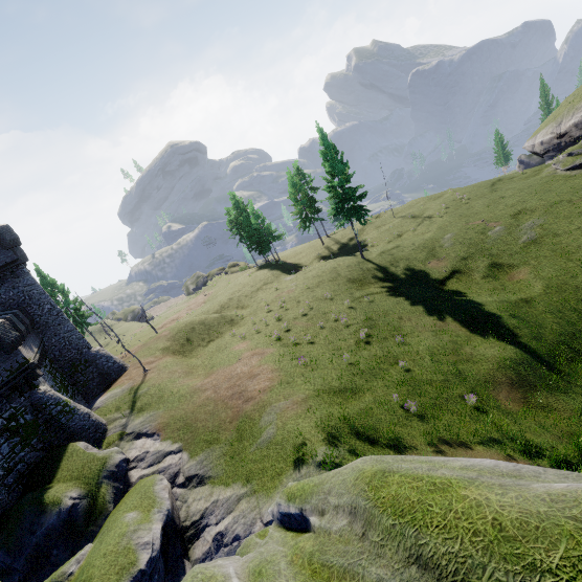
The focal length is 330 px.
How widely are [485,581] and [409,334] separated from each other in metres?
24.3

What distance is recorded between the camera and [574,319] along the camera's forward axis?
72.1 feet

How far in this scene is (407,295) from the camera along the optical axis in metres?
30.1

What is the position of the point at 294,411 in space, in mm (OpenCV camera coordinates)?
(219, 6281, 17064)

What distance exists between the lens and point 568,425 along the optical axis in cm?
1575

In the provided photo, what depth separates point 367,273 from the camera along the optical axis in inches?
1433

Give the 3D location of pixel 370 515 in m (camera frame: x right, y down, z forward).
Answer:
(0.69, 1.97, 2.82)

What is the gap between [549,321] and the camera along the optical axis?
22.4m

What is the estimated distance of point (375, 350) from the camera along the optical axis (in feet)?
76.8

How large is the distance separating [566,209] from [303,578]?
38.7 m

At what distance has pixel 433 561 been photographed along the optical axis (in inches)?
82.0

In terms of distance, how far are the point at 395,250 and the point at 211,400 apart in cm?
2715

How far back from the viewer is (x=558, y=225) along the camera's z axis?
29.5 metres

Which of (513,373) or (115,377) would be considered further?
(115,377)

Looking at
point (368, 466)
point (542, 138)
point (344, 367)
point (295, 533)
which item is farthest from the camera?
point (542, 138)

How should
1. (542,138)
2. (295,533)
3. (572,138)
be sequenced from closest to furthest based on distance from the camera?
(295,533)
(572,138)
(542,138)

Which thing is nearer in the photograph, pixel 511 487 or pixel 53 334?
pixel 511 487

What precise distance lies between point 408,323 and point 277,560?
24.2 meters

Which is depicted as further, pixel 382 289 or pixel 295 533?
pixel 382 289

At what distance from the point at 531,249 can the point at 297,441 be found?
2751cm

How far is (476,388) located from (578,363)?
6.80 meters

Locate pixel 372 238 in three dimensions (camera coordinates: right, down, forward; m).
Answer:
(11.98, -7.64, 49.00)

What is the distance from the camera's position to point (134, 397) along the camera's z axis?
86.2ft
